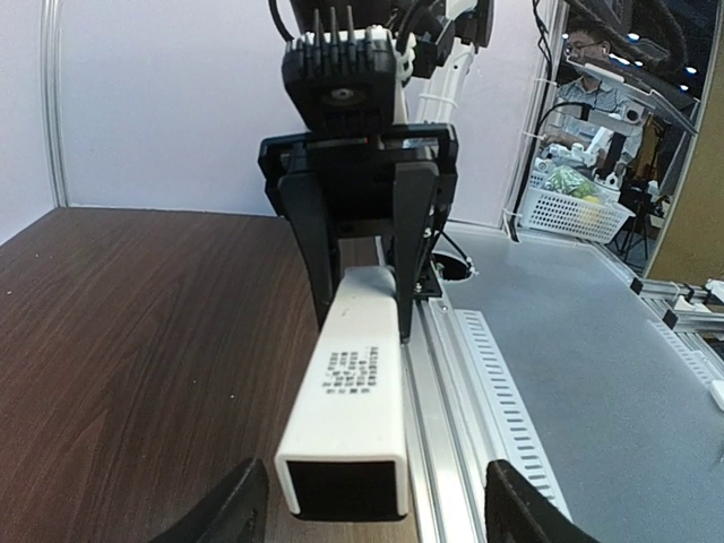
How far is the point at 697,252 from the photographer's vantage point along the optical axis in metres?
2.063

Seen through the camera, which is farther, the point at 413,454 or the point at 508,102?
the point at 508,102

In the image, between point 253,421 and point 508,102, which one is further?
point 508,102

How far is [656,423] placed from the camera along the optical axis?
0.334m

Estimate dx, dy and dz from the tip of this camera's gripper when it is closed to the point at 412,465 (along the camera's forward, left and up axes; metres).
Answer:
(0.192, -0.032, -0.096)

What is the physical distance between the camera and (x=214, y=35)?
0.561 m

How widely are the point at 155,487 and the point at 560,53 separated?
0.852 metres

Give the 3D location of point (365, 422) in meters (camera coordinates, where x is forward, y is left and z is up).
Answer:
(0.084, 0.001, -0.032)

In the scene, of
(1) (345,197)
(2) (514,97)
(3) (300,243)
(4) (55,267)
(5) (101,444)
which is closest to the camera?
(3) (300,243)

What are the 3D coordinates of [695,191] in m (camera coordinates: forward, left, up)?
(2.018, -2.341, 0.657)

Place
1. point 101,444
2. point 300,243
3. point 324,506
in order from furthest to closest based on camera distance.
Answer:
point 101,444
point 300,243
point 324,506

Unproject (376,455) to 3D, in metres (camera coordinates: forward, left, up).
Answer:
(0.074, -0.001, -0.036)

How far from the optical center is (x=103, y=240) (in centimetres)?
53.6

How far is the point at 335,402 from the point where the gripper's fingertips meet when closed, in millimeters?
25

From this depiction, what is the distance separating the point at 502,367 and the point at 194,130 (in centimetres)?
67.6

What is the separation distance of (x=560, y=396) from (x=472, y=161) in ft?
1.660

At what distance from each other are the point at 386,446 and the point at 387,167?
0.131 metres

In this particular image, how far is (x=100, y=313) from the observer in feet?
1.246

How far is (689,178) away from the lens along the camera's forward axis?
2046 mm

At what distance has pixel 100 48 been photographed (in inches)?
21.15

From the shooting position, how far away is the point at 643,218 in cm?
323.7

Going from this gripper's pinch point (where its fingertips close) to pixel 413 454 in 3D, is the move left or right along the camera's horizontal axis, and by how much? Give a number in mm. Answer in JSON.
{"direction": "right", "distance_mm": 34}

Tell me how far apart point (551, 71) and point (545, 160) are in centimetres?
54.2

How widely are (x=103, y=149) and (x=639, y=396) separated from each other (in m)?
1.036

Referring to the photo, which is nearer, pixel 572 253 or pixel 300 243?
pixel 300 243

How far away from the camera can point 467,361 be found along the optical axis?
16.00 inches

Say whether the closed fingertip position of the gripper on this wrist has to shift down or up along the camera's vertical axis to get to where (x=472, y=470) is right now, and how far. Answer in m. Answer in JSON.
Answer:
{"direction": "down", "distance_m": 0.103}
